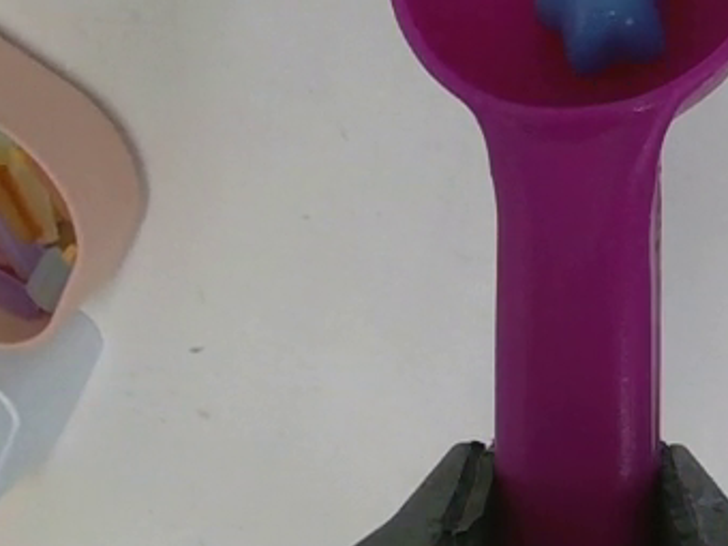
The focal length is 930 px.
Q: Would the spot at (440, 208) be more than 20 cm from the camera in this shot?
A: Yes
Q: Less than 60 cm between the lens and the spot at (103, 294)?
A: Yes
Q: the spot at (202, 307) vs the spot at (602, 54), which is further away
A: The spot at (202, 307)
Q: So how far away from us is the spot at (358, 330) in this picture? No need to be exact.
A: Roughly 37 cm
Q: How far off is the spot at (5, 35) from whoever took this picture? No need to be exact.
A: Roughly 36 cm
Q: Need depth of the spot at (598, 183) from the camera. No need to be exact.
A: Roughly 12 cm
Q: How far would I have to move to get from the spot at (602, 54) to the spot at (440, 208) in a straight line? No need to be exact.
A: Roughly 18 cm
